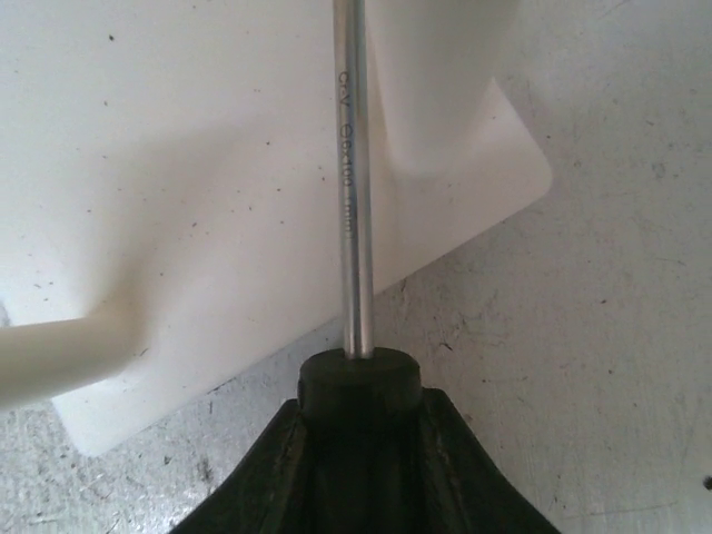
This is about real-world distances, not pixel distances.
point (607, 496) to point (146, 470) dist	11 centimetres
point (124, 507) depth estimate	11 centimetres
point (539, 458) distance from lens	10 centimetres
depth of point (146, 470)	11 centimetres
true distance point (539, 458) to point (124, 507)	10 centimetres
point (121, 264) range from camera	9 centimetres
